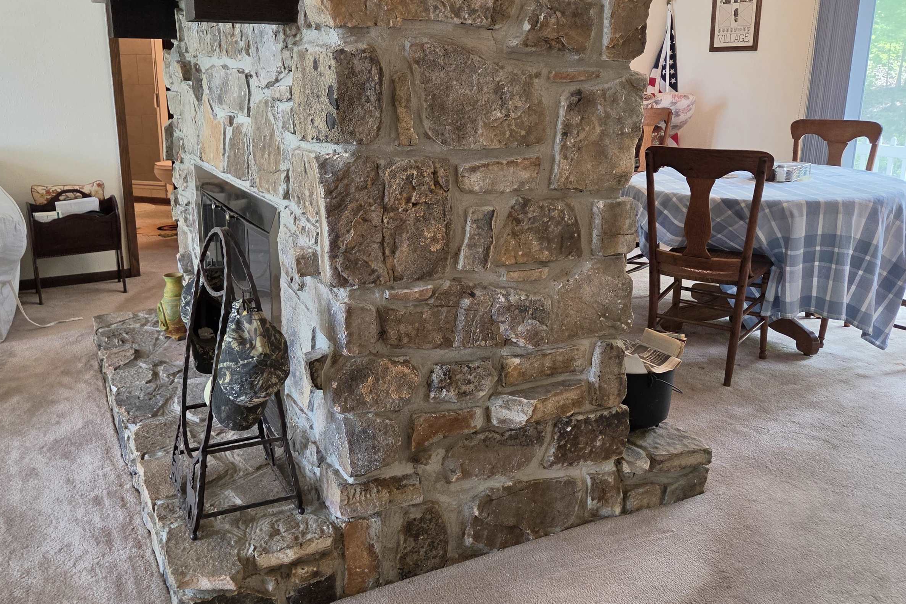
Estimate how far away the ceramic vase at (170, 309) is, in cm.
333.9
